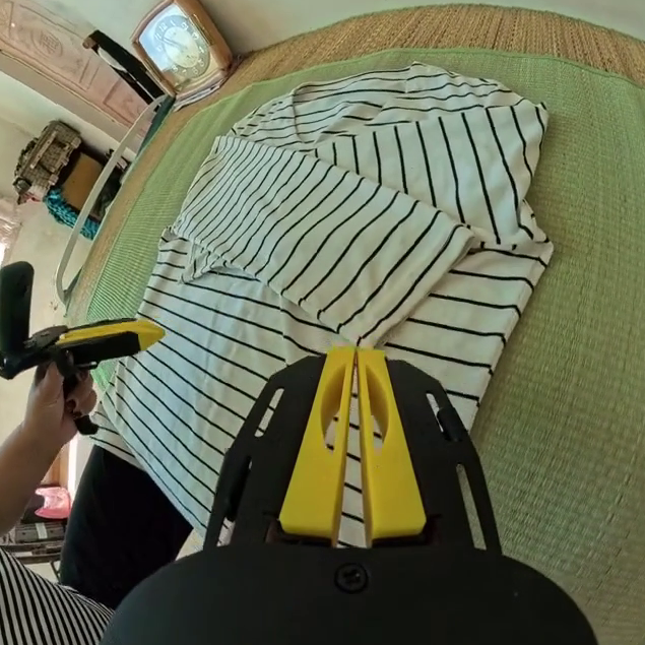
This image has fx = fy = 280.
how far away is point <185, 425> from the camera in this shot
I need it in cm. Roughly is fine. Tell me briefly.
In camera coordinates, point <185, 425> has a depth of 31cm.
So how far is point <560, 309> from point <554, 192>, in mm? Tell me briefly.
From point <560, 309> to point <554, 192> it is 111mm.
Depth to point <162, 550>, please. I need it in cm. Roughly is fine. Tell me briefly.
The depth of point <162, 550> is 34cm.
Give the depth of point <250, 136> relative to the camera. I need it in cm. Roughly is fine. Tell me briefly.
Point <250, 136> has a depth from the camera of 44cm.
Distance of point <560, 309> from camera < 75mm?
No
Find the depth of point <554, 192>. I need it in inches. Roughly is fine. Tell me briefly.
Relative to the camera, point <554, 192> sits at a depth of 7in.
